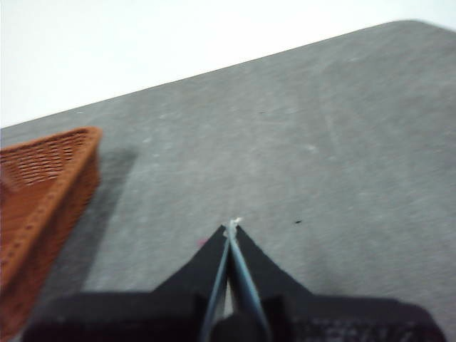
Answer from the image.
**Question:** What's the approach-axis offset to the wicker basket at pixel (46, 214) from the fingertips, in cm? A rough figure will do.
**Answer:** 14

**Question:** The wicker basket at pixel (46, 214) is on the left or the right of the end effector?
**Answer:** left

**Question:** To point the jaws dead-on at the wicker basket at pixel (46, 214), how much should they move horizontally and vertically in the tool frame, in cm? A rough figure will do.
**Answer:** 17 to the left, 7 down

